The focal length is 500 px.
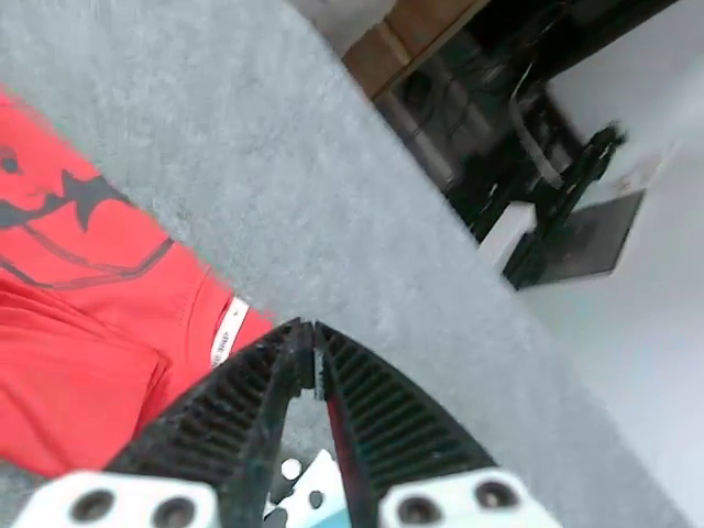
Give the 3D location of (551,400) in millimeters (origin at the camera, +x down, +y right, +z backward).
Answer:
(112, 161, -392)

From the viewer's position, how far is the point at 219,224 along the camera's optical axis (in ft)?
1.00

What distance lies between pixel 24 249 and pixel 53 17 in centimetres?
13.8

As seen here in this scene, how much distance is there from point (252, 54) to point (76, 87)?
0.367 feet

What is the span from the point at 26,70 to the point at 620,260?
96.4cm

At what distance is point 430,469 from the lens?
0.279 ft

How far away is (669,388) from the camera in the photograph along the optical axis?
672 mm

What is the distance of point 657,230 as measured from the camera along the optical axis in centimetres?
92.2

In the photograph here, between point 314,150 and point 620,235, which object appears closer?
point 314,150

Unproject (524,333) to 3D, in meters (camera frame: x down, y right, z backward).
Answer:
(0.060, 0.140, -0.393)

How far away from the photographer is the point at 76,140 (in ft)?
0.92

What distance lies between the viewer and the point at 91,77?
290mm

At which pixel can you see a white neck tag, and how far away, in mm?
(224, 333), 281 mm

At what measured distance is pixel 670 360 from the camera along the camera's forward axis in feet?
2.31

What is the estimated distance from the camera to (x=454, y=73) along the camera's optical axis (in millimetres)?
1351

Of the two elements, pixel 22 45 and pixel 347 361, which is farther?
pixel 22 45

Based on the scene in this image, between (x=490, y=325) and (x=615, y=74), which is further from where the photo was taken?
(x=615, y=74)

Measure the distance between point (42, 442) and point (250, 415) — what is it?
204 millimetres
